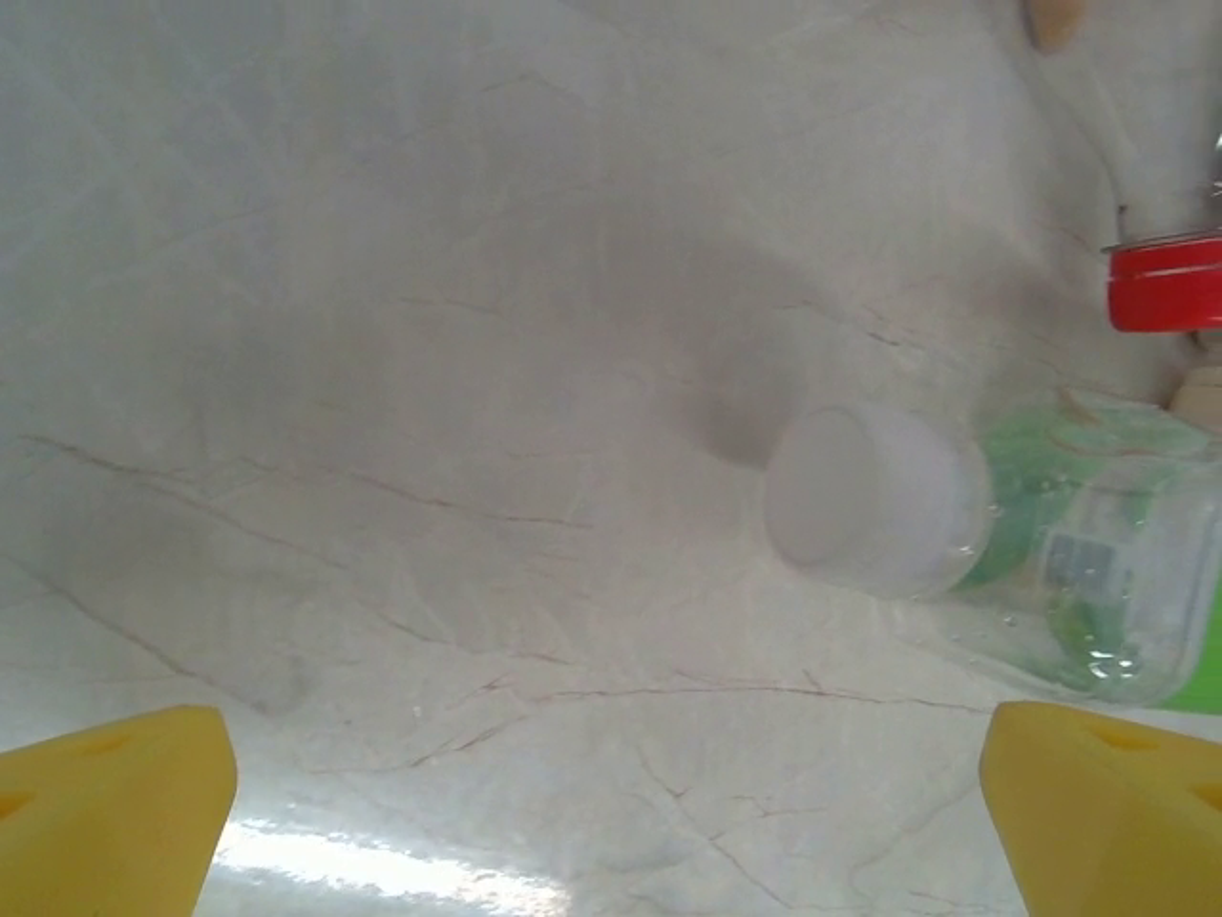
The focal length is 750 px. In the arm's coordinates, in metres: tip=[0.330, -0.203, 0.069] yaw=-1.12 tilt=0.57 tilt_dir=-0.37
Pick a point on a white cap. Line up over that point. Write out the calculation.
White cap: at (879, 501)
Spot straight below the gripper: (490, 635)
Offset right in the image ≈ 0.050 m
Offset up in the image ≈ 0.027 m
Image right, in the arm's axes = (cos(yaw), sin(yaw)) = (cos(-1.12), sin(-1.12)) = (0.436, -0.900)
Image up, in the arm's axes = (-sin(yaw), cos(yaw)) = (0.900, 0.436)
Move = offset right × image right + offset up × image up = 0.050 × (0.436, -0.900) + 0.027 × (0.900, 0.436) = (0.046, -0.033) m
Goal = tip + move = (0.330, -0.203) + (0.046, -0.033) = (0.376, -0.236) m
Distance to move = √(0.046² + (-0.033)²) = 0.057 m
Lined up before moving (within 0.02 m)? 0.057 ≥ 0.02, so no
